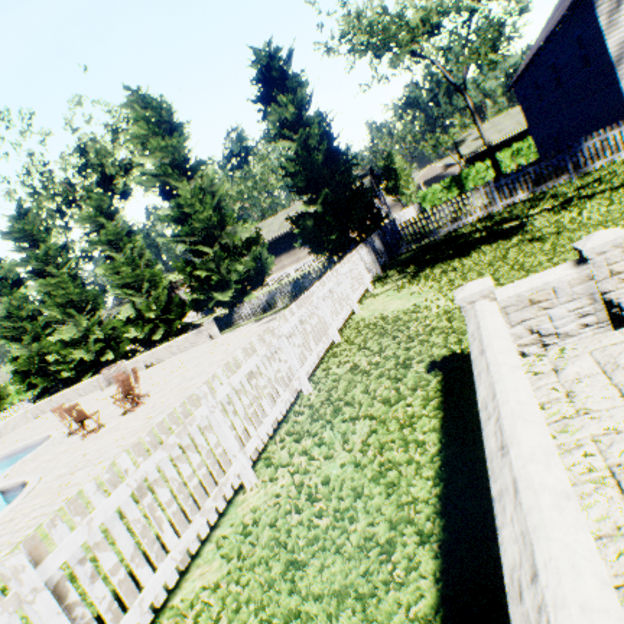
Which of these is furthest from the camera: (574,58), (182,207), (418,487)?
(182,207)

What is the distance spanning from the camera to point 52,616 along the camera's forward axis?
2.98m

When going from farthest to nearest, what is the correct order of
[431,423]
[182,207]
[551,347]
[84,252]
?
1. [84,252]
2. [182,207]
3. [551,347]
4. [431,423]

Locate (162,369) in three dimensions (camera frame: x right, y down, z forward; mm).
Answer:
(-7233, 2787, 21982)

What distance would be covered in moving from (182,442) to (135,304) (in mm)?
24333

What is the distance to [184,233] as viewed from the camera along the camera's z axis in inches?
996

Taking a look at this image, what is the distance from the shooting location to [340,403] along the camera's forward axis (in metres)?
6.92

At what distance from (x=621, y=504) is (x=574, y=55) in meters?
24.0

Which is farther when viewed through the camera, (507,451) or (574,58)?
(574,58)

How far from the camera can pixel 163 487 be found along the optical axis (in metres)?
4.38

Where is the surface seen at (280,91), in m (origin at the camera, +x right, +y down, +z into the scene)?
(-1.63, -11.20, 24.09)

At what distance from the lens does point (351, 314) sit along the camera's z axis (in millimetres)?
13293

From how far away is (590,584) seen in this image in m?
1.61

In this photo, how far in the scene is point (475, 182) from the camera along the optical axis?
139 feet

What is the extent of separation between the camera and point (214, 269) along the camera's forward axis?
82.4 ft

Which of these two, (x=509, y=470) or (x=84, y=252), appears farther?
(x=84, y=252)

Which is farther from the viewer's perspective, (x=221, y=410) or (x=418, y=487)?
(x=221, y=410)

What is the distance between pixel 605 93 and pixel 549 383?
19.8m

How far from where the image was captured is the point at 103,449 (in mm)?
11130

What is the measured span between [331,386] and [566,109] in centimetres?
2457

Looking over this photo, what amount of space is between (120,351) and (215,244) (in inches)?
397

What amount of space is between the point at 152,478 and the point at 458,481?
2779mm

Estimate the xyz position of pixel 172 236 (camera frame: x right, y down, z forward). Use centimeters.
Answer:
(-812, -434, 2678)
